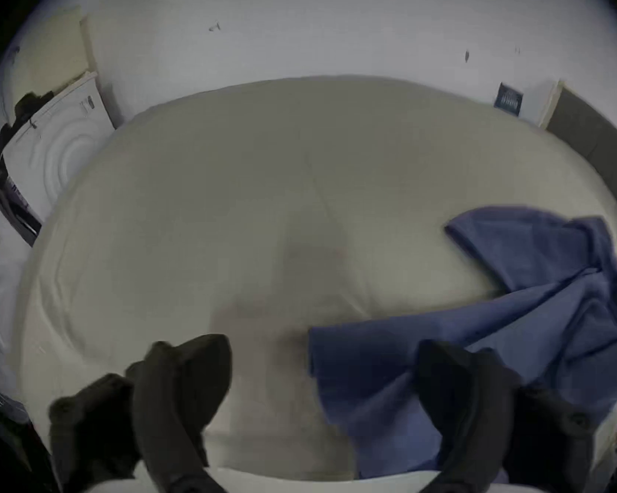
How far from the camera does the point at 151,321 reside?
109 millimetres

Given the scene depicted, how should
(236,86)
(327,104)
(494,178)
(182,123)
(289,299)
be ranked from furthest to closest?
(236,86), (182,123), (327,104), (494,178), (289,299)

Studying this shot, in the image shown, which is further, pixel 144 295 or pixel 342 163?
pixel 342 163

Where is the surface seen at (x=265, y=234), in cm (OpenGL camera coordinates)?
(-2.8, 0.8, -13.3)

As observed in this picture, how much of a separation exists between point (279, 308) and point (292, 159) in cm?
12.6

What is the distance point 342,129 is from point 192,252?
0.18 metres

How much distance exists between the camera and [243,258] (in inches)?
4.96

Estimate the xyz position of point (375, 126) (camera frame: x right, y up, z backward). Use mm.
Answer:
(70, 131, -197)

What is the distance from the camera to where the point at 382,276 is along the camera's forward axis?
0.361 feet

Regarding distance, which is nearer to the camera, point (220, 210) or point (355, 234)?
point (355, 234)

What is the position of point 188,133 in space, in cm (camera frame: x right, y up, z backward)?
(-17.6, 16.2, -24.7)

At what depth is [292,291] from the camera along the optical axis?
0.367 feet

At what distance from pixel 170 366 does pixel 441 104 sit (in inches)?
16.48

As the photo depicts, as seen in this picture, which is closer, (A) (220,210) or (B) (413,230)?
(B) (413,230)

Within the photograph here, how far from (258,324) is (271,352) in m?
0.02

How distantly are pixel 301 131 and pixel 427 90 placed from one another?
311 mm

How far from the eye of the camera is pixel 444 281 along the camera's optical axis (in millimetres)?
104

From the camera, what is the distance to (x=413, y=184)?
0.14 metres

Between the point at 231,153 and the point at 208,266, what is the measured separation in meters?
0.13

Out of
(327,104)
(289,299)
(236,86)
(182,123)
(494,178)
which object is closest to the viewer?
(289,299)

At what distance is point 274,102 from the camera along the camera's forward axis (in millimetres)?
265

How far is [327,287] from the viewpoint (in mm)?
111

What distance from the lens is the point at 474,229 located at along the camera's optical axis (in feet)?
0.39
